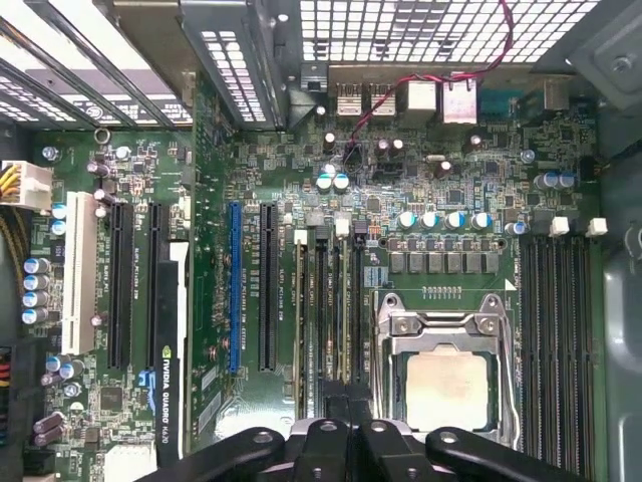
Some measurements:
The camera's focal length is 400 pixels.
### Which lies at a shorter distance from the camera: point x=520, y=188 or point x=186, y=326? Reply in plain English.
Point x=186, y=326.

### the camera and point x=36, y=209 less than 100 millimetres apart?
No.

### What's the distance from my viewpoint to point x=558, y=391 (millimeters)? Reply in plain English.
Point x=558, y=391 sits about 217 millimetres away.

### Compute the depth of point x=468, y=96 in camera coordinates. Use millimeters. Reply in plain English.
About 196 millimetres from the camera.

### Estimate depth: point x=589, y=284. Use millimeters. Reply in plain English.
Looks like 216 millimetres.

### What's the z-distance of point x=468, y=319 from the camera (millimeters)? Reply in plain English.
Around 214 millimetres.

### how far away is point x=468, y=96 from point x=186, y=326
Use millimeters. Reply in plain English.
Roughly 169 millimetres in a straight line.

